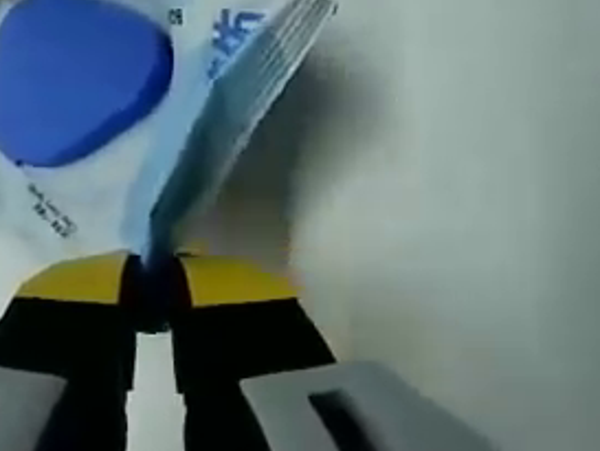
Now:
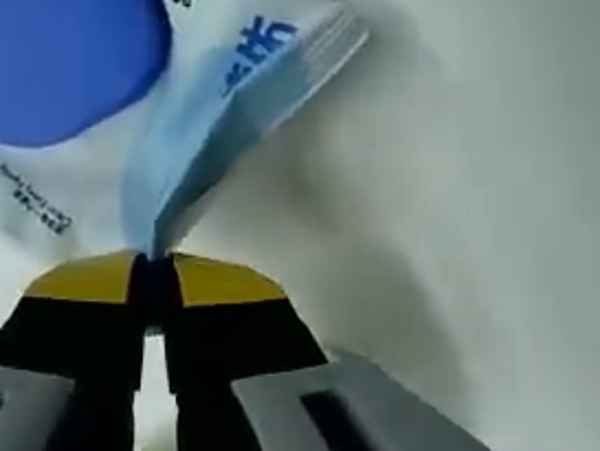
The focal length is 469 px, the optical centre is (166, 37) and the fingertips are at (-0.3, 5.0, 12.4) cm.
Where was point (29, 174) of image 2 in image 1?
[51, 191]
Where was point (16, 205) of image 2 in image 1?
[34, 216]
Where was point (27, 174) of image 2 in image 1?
[49, 191]
